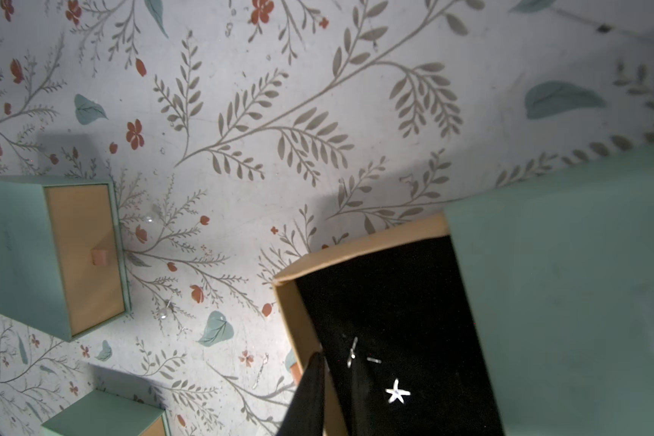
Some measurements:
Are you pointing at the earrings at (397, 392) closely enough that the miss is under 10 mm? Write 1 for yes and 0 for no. 0
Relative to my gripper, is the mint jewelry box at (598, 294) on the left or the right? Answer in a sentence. In the photo, the mint jewelry box at (598, 294) is found to the right of the gripper.
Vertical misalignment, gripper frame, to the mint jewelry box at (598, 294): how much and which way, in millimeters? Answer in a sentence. Aligning the fingers with the mint jewelry box at (598, 294), as seen in the wrist camera, takes a vertical move of 44 mm up.
